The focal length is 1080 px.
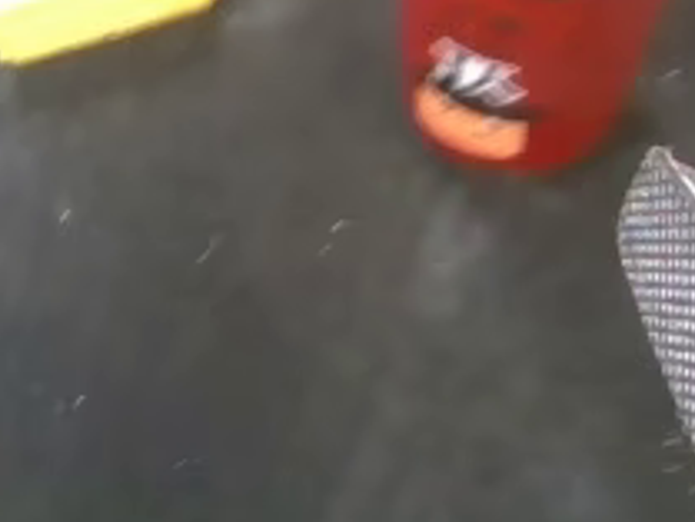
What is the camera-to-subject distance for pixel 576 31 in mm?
218

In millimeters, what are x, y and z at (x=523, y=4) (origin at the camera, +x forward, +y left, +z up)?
(208, -32, 48)

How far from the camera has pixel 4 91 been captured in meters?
0.311

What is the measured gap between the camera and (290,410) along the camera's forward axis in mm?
277

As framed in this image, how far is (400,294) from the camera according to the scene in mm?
284

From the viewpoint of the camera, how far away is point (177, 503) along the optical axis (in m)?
0.272

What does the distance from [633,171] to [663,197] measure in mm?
167

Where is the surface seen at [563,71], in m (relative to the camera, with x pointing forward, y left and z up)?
(0.233, -0.043, 0.039)

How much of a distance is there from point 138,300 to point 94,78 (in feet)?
0.230

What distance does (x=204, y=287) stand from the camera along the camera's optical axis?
288mm

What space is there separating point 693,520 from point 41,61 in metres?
0.211

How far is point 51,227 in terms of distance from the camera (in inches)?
11.69

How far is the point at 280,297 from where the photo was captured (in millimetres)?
286

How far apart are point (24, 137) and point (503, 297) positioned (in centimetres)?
14.1

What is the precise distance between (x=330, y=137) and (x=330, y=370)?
64 millimetres

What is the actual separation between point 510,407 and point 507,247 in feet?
0.133

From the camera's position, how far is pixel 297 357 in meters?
0.281

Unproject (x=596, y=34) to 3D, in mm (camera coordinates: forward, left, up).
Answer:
(222, -47, 44)
